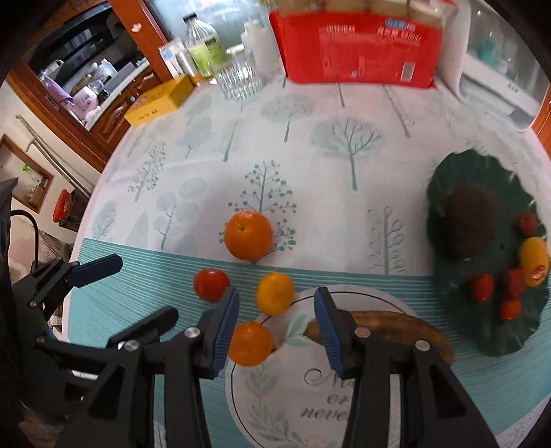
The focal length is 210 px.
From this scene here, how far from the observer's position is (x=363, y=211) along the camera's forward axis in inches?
7.83

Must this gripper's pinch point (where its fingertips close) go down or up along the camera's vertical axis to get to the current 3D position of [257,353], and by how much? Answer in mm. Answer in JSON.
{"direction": "down", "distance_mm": 55}

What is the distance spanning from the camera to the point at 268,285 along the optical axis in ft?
0.549

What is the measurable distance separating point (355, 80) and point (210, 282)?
1.248 feet

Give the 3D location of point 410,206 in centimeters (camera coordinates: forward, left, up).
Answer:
(18.8, -14.1, 3.2)

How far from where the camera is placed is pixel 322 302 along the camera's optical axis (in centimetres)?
10.4

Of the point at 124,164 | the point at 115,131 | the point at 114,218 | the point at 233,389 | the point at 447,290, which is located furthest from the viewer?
the point at 115,131

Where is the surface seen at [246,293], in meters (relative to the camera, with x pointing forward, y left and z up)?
(0.196, 0.029, -0.054)

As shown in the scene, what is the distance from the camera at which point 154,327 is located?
0.344ft

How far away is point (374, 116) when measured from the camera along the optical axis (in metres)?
0.242

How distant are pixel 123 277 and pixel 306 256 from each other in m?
0.257

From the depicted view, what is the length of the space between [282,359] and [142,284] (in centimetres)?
19.6

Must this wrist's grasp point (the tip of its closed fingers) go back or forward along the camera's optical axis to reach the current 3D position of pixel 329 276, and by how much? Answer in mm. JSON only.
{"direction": "forward", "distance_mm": 56}

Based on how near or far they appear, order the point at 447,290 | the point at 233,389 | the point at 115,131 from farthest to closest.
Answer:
the point at 115,131, the point at 233,389, the point at 447,290

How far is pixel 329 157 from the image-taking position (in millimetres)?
231

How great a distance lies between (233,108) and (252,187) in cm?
19.4

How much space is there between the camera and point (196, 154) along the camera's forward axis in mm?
288

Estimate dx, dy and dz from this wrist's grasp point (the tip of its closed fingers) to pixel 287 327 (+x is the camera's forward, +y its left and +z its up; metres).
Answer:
(0.047, -0.009, -0.045)

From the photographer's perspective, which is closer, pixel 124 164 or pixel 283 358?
pixel 283 358

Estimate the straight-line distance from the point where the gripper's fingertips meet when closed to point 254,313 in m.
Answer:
0.072

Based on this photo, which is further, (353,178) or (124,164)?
(124,164)

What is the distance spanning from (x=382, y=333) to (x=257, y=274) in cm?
12.5

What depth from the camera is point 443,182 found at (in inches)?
6.43

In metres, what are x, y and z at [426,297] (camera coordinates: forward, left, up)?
(0.154, -0.141, -0.057)

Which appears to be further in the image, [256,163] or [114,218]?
[114,218]

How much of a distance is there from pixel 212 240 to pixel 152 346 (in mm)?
163

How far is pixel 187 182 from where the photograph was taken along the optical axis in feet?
0.885
